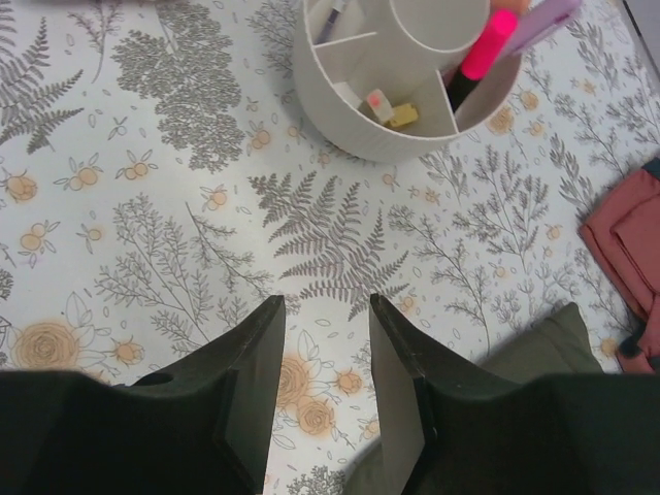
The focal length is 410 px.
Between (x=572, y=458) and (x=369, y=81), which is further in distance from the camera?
(x=369, y=81)

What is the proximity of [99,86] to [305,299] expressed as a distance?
223mm

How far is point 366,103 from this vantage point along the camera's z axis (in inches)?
10.15

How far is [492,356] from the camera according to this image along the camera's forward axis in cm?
36.3

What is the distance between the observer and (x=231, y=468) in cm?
7.1

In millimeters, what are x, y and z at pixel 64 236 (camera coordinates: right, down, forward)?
(-193, -11, 290)

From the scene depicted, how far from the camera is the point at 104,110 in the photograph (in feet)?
0.974

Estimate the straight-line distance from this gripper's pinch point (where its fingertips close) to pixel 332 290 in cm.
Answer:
18.5

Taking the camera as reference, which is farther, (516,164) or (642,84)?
(642,84)

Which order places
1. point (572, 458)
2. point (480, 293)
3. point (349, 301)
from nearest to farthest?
point (572, 458) → point (349, 301) → point (480, 293)

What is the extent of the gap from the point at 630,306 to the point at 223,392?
458 millimetres

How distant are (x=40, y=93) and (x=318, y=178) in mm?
210

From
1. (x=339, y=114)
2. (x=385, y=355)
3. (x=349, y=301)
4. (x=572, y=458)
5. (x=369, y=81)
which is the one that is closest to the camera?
(x=572, y=458)

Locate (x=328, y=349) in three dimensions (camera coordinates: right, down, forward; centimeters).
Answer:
(-0.2, 8.0, 33.3)

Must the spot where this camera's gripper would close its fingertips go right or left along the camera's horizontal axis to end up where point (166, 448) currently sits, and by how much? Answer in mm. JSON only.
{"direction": "left", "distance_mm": 20}

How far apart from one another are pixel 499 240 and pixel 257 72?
0.255 metres

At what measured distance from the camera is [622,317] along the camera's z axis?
39.7cm

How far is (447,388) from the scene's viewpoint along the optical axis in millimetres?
65

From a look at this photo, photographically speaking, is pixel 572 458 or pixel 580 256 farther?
pixel 580 256

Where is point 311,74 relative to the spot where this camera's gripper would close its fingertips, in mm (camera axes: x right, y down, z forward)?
(-10, -129, 101)

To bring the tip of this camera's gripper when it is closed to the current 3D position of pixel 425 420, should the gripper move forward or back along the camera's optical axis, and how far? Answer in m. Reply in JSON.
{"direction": "back", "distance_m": 0.089}

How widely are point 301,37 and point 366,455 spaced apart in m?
0.319

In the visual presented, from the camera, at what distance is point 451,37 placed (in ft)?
0.776

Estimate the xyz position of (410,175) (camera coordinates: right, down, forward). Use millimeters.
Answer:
(69, -66, 350)

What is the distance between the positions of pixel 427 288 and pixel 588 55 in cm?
28.2

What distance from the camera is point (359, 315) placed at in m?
0.339

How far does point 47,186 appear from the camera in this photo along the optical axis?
288 mm
